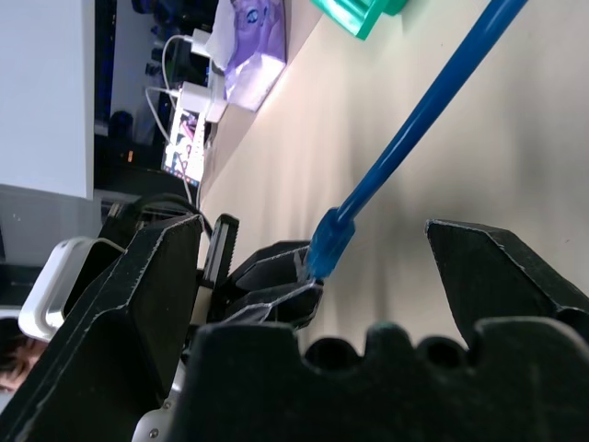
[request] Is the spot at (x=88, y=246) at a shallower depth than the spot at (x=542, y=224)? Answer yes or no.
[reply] no
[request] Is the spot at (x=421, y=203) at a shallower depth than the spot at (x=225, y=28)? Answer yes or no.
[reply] yes
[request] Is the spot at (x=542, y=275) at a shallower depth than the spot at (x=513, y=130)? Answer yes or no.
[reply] yes
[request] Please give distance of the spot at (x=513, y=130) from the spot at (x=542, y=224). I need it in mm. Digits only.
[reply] 40
